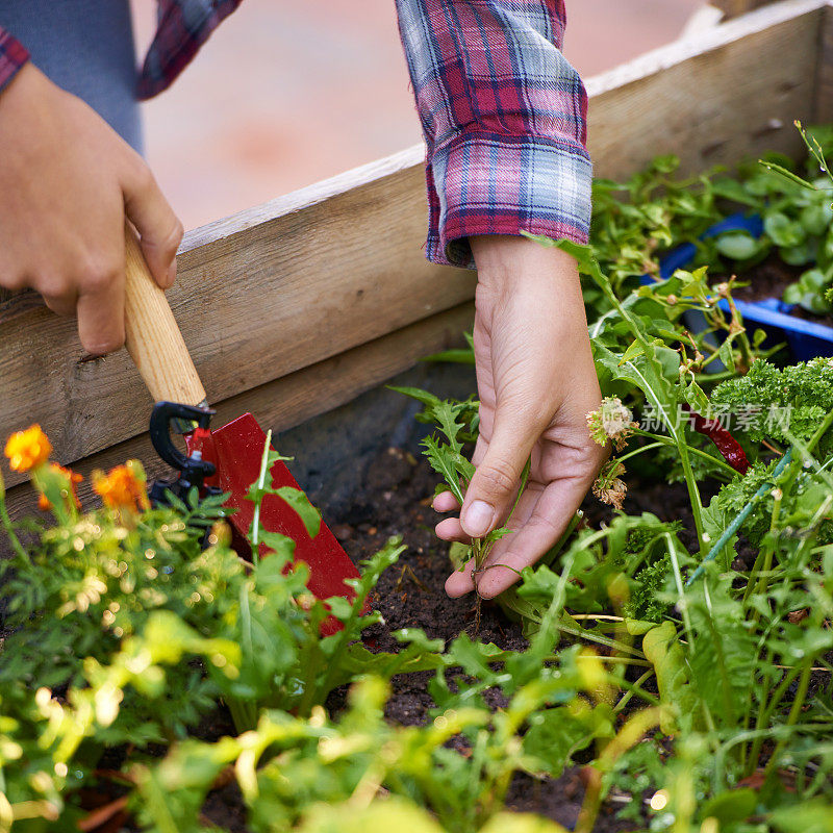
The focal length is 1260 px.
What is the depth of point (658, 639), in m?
0.53
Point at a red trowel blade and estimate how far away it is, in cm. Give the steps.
Pixel: (274, 511)
Endpoints: (213, 430), (349, 599)
Size in the image = sqrt((349 - 213)**2 + (599 - 430)**2) = 217 px
Real size ~ 10.3 cm
Depth = focal length * real size / size in the image = 1260 * 10.3 / 217 = 59.8 cm
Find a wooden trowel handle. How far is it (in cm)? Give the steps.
Pixel: (155, 333)
Endpoints: (126, 225), (186, 404)
Size in the image = sqrt((186 - 126)**2 + (404 - 225)**2) = 189 px
Real size ~ 8.4 cm
Depth = focal length * real size / size in the image = 1260 * 8.4 / 189 = 56.0 cm
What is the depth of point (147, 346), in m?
0.56
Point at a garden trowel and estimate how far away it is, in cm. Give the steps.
Pixel: (216, 444)
Endpoints: (128, 225), (337, 625)
Size in the image = sqrt((337 - 128)**2 + (625 - 225)**2) = 451 px
Real size ~ 20.4 cm
Depth = focal length * real size / size in the image = 1260 * 20.4 / 451 = 57.0 cm
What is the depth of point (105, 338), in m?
0.54
